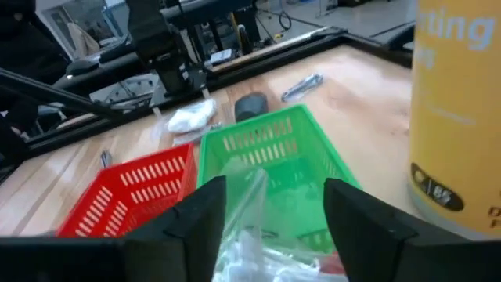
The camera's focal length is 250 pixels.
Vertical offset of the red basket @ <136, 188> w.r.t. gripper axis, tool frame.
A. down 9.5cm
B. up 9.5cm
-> A
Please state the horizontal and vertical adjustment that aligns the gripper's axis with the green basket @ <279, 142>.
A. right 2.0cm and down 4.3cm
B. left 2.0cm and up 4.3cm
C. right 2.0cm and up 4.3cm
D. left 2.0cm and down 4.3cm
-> A
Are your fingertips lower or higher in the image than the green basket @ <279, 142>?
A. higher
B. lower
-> B
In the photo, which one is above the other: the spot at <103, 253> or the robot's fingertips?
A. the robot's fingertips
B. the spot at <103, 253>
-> A
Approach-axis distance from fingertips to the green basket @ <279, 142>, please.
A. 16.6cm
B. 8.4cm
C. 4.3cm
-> A
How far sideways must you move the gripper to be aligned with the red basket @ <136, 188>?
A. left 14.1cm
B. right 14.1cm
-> A
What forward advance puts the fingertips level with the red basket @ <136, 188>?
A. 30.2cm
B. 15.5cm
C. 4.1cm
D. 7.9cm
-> B
